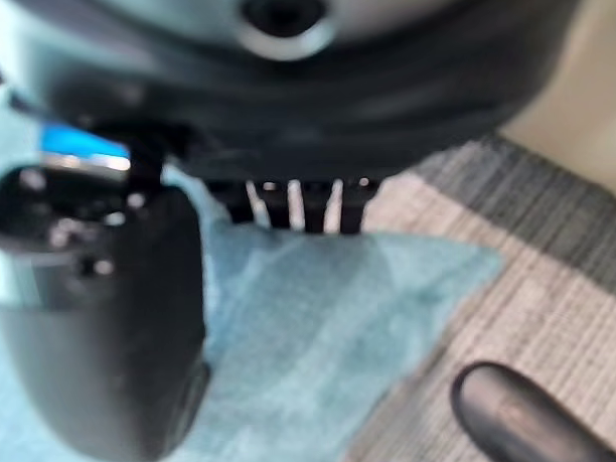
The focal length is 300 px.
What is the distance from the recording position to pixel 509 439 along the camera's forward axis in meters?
0.161

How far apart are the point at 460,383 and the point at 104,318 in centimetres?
19.8

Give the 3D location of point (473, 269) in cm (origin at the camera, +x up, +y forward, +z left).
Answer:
(-2.5, 19.6, -10.8)

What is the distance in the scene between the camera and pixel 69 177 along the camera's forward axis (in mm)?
62

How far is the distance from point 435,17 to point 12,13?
61mm

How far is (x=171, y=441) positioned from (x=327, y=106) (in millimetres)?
108

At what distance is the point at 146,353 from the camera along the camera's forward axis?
0.245 ft

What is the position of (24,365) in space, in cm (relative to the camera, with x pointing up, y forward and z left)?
(-3.0, 6.6, 6.3)

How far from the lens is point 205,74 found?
5.0 centimetres

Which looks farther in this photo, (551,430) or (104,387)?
(551,430)

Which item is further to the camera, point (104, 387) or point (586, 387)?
point (586, 387)

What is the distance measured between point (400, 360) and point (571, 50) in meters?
0.204

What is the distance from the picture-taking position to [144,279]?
67mm

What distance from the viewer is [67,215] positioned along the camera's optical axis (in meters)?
0.061

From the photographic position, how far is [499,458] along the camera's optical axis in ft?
0.546

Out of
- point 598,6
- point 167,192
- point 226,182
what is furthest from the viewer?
point 598,6

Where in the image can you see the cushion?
(433, 267)

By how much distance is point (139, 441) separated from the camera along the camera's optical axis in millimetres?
84
